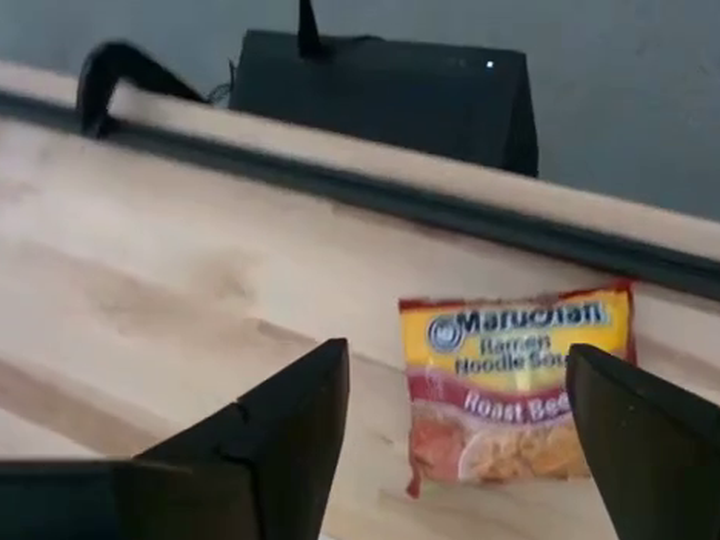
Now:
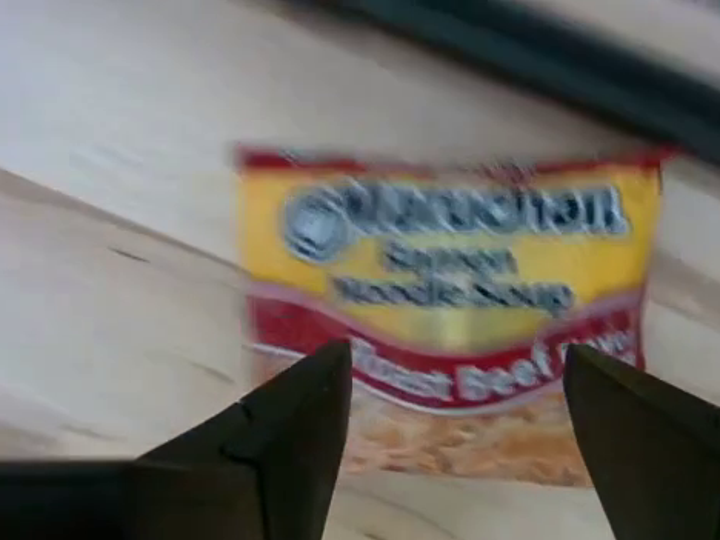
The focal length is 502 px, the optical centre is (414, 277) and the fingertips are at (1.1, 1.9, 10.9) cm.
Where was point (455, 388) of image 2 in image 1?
[526, 413]
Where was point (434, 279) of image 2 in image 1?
[509, 355]
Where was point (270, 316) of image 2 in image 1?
[421, 385]
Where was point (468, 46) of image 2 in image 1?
[516, 239]
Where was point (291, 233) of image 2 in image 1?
[431, 339]
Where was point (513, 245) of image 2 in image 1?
[550, 334]
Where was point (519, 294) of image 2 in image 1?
[556, 359]
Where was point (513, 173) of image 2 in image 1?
[546, 298]
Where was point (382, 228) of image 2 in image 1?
[480, 332]
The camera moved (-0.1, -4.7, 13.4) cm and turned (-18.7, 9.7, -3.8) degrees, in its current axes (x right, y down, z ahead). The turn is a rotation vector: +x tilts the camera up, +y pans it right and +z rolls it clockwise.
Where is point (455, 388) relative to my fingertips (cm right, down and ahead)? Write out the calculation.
Match in image 1: (526, 413)
Lens distortion: small
With the camera's turn undone = (526, 413) rotated by (18.7, -9.7, 3.8) degrees = (433, 249)
Parallax in y = 249 − 388 = -139 px
Pixels from centre = 249 − 277 = -28 px
Depth = (focal length × move down − pixels from centre × move ahead) / parallax = (502 × (-4.7) − (-28) × 13.4) / (-139) = (-2359.4 − (-375.2)) / (-139) = -1984.2 / (-139) = 14.3 cm
Right of the camera = (x − centre x) × depth / focal length = (455 − 414) × 14.3 / 502 = 1.2 cm
Down from the camera = (y − centre y) × depth / focal length = (388 − 277) × 14.3 / 502 = 3.2 cm
Offset = (right, down, depth) − fingertips = (1.2, 3.2, 14.3) − (1.1, 1.9, 10.9) = (0.1, 1.3, 3.4) cm
Is that point where the fingertips would close? no
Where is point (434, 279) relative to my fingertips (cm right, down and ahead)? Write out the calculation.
Match in image 1: (509, 355)
Lens distortion: small
With the camera's turn undone = (509, 355) rotated by (18.7, -9.7, 3.8) degrees = (422, 193)
Parallax in y = 193 − 279 = -86 px
Pixels from centre = 193 − 277 = -84 px
Depth = (focal length × move down − pixels from centre × move ahead) / parallax = (502 × (-4.7) − (-84) × 13.4) / (-86) = (-2359.4 − (-1125.6)) / (-86) = -1233.8 / (-86) = 14.3 cm
Right of the camera = (x − centre x) × depth / focal length = (434 − 414) × 14.3 / 502 = 0.6 cm
Down from the camera = (y − centre y) × depth / focal length = (279 − 277) × 14.3 / 502 = 0.1 cm
Offset = (right, down, depth) − fingertips = (0.6, 0.1, 14.3) − (1.1, 1.9, 10.9) = (-0.5, -1.8, 3.4) cm
Is that point where the fingertips would close? no
